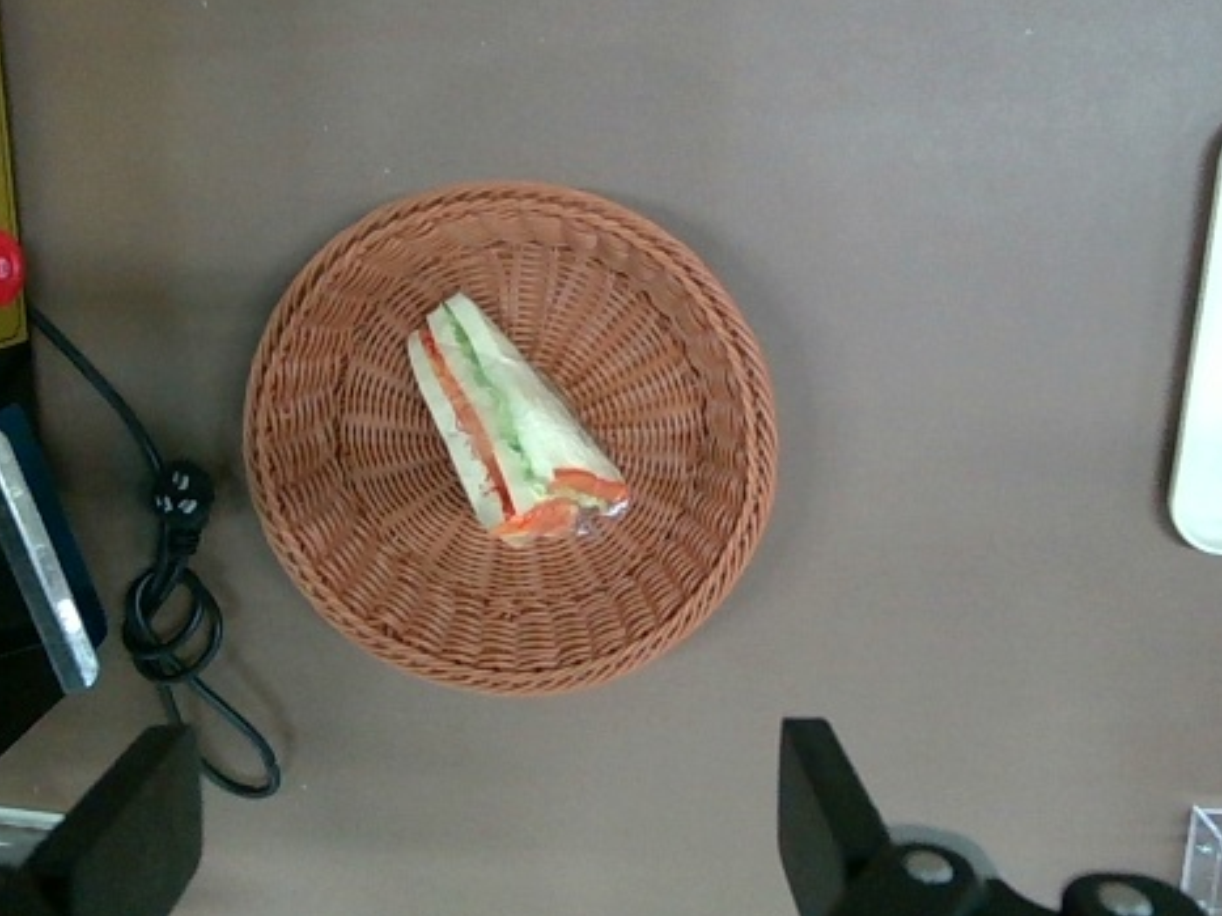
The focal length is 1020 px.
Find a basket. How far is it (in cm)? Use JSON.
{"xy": [328, 509], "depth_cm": 58.7}
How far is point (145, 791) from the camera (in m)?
0.124
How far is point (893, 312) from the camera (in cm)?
59.6
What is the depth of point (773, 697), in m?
0.639
